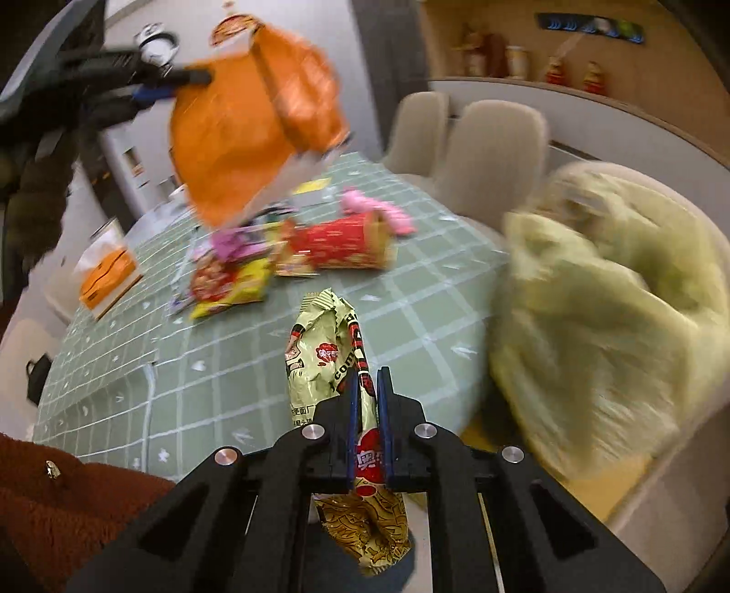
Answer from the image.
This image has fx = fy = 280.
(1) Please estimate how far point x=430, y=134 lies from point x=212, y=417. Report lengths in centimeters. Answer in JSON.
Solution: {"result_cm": 133.0}
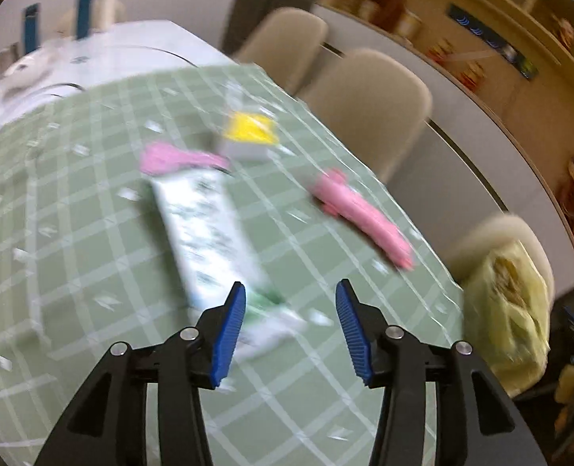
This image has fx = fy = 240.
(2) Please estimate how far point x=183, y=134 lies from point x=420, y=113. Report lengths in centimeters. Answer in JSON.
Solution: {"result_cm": 70.7}
